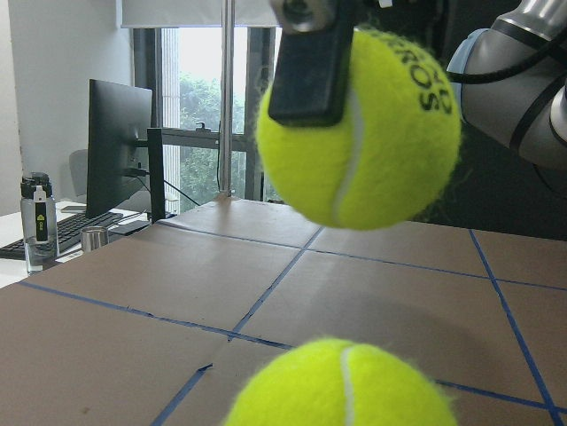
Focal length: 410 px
Camera-to-point at (345,386) range, in cm?
12.4 cm

Determine whether the point at (215,243) or the point at (229,30) is closer to the camera.
The point at (215,243)

Not the pixel distance, the real one: how far is the point at (345,386) from the point at (256,337), in cm?
47.2 cm

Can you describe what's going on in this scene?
Two fuzzy tennis balls are close to the camera, one up beside a dark gripper part and the other at the bottom of the view. Behind them is a brown surface marked with a grid of blue tape, with part of a robot arm at the upper right. A monitor, a keyboard and a bottle are on a desk to the left, near a window.

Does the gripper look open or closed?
Can't tell; only part of it is visible

What depth does the camera see the point at (508,250) at, in cm?
104.0 cm

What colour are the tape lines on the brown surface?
Blue

